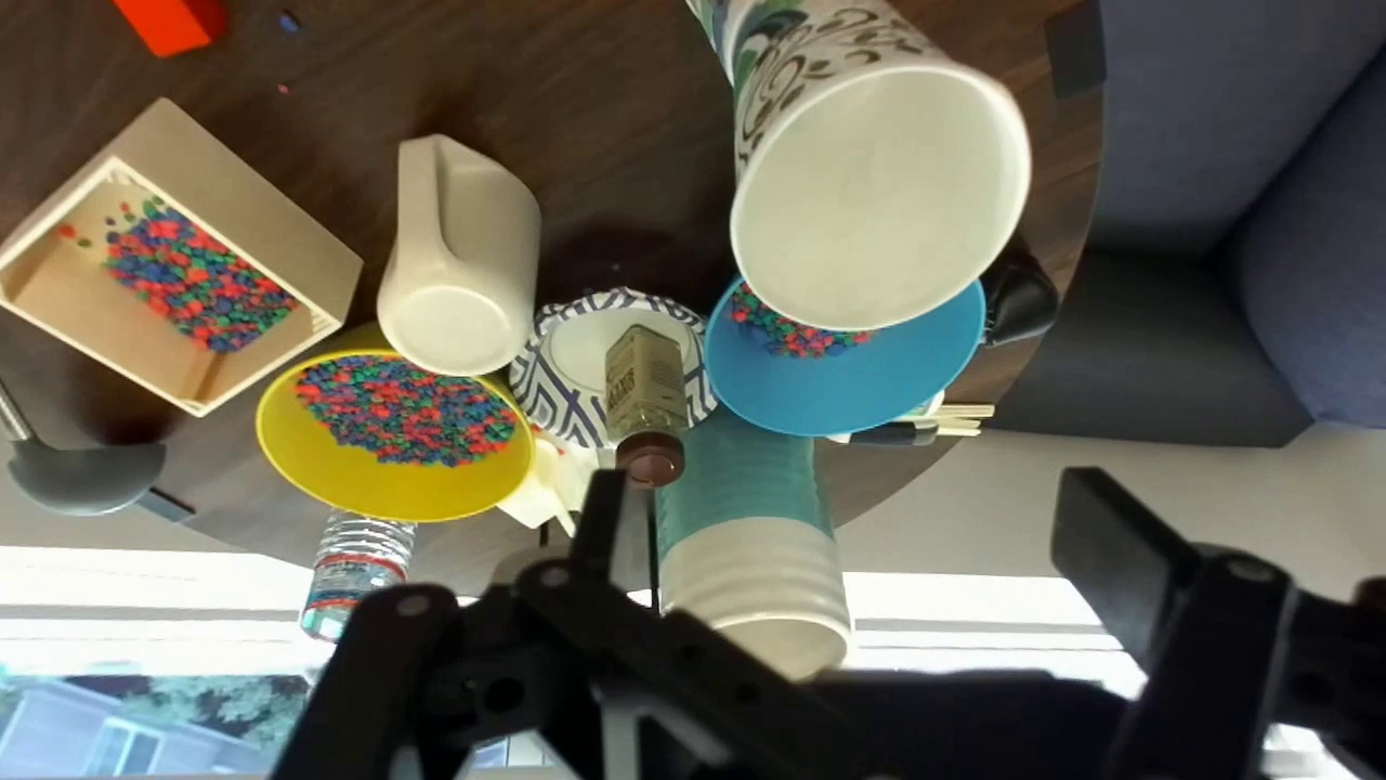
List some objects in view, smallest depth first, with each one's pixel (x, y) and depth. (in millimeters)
- white mug: [456, 295]; 401 mm
- beige rectangular box: [62, 287]; 461 mm
- small spice bottle: [646, 408]; 503 mm
- teal and white cup: [746, 543]; 506 mm
- yellow bowl: [290, 437]; 544 mm
- blue bowl: [877, 381]; 550 mm
- clear plastic water bottle: [358, 556]; 564 mm
- gray ladle: [99, 480]; 569 mm
- white blue patterned bowl: [558, 377]; 571 mm

